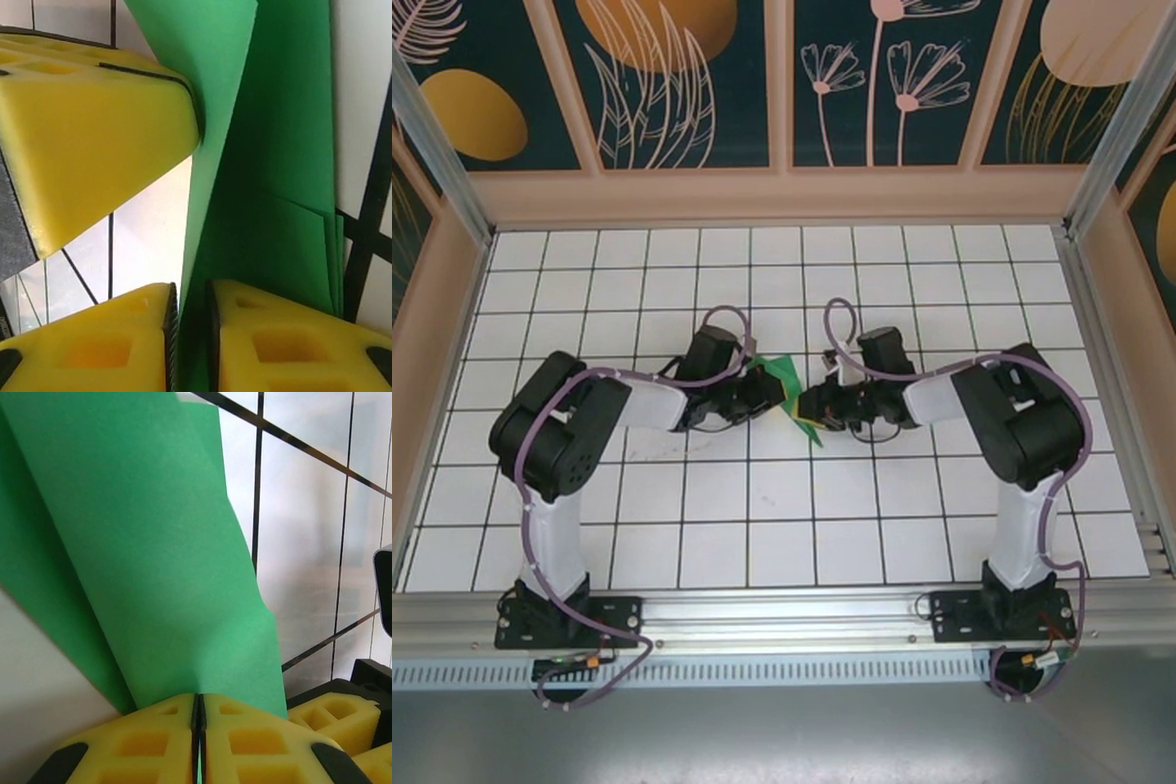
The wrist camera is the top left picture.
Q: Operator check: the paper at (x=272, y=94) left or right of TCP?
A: Right
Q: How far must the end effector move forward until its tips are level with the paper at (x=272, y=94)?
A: 1.0 centimetres
